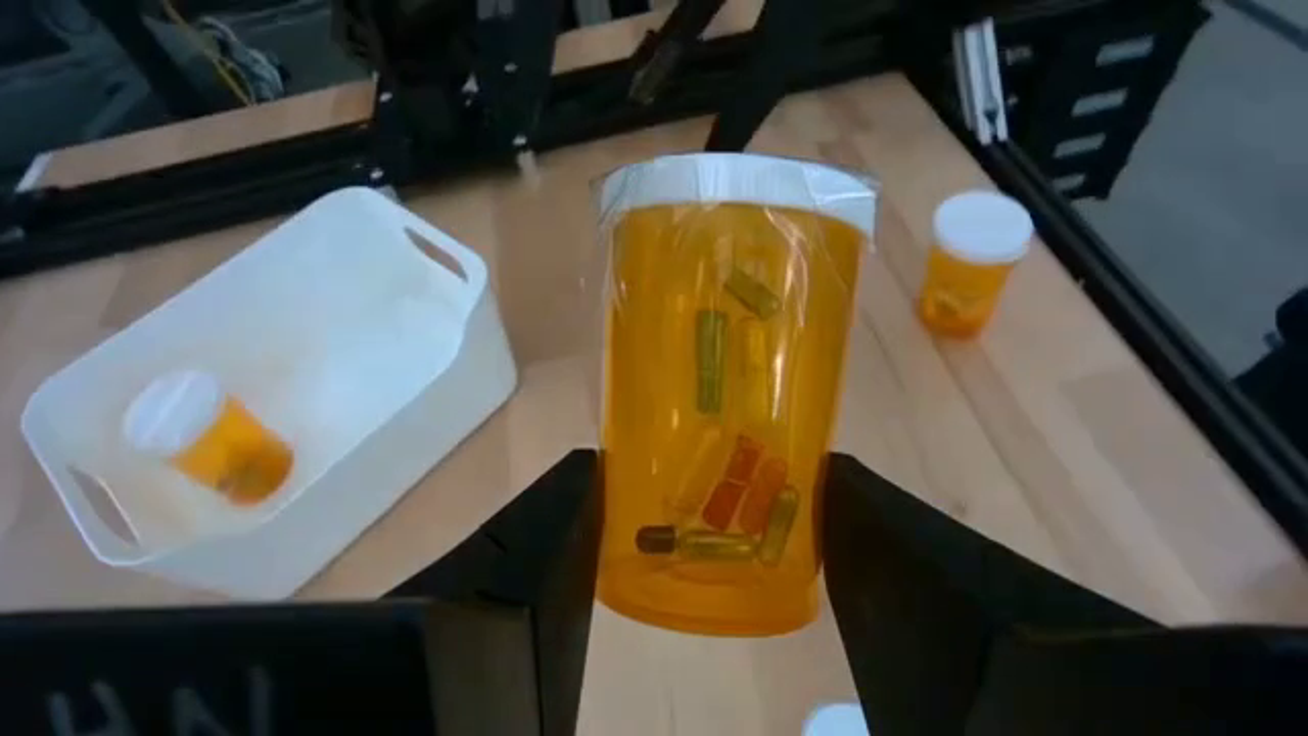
Determine which object is narrower in real life: the white plastic bin at <276, 389> or the orange white-capped bottle. Return JSON.
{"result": "orange white-capped bottle"}
Taking the orange white-capped bottle as the fixed target, in which direction, right or left, must the white plastic bin at <276, 389> travel within the frame? Return JSON.
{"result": "right"}
If a person carried the white plastic bin at <276, 389> to the orange white-capped bottle, would they be moving it farther from the camera or closer to the camera? Return JSON.
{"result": "closer"}
